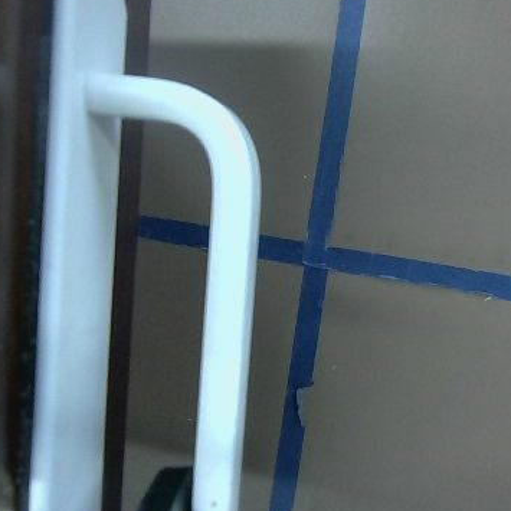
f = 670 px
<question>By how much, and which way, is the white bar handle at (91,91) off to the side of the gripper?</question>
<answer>6.2cm left.</answer>
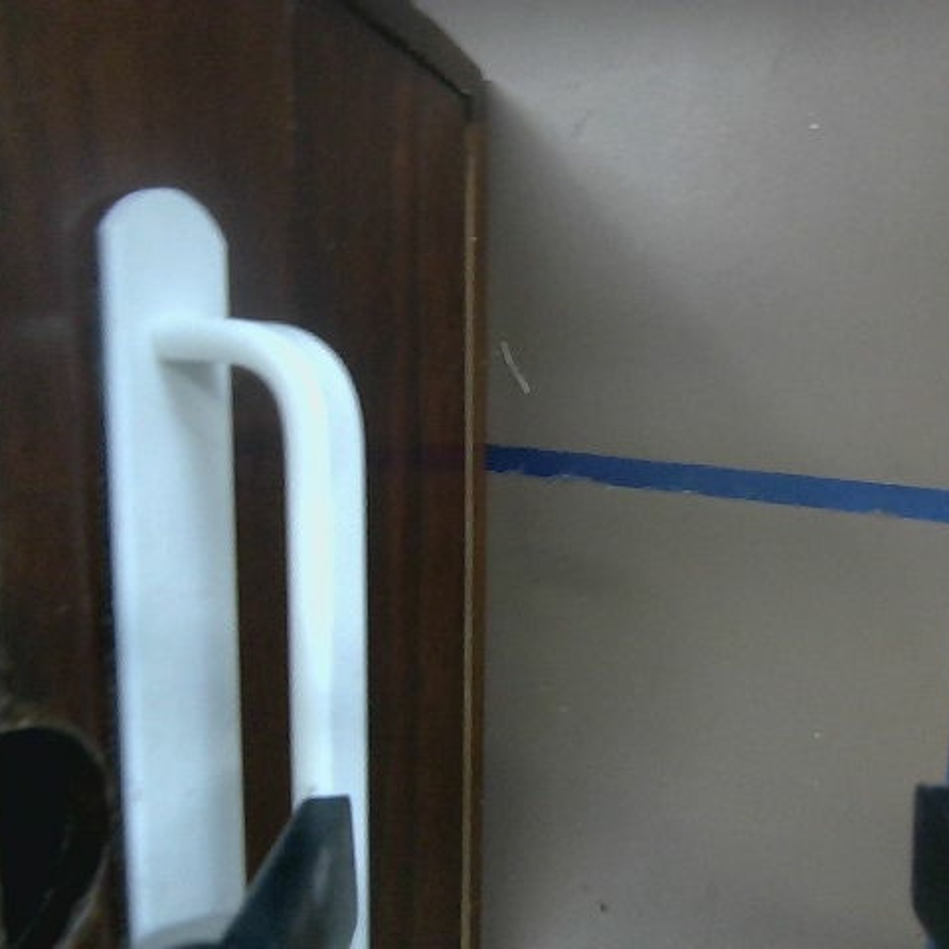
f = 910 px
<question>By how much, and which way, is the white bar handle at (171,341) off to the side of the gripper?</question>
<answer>7.8cm left.</answer>
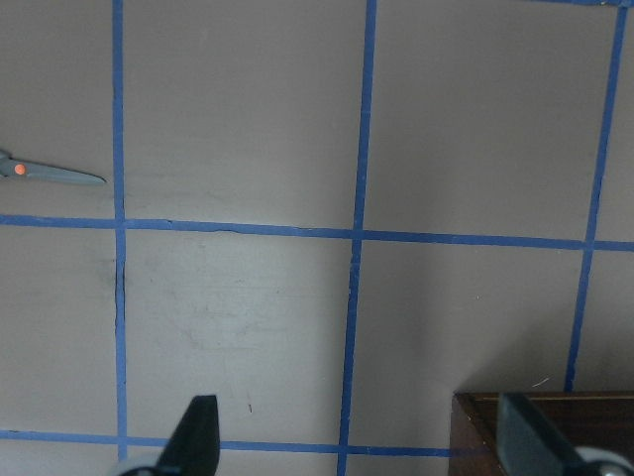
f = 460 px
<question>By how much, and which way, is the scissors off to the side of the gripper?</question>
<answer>31.6cm left.</answer>
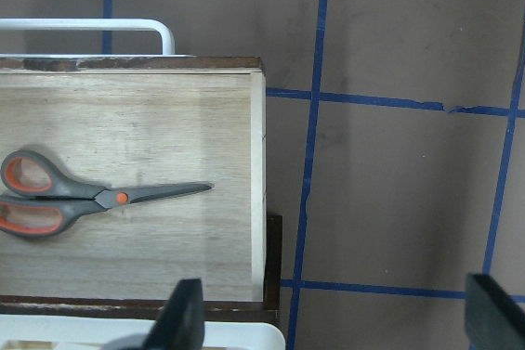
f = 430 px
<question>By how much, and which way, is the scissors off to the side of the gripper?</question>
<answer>23.5cm left.</answer>
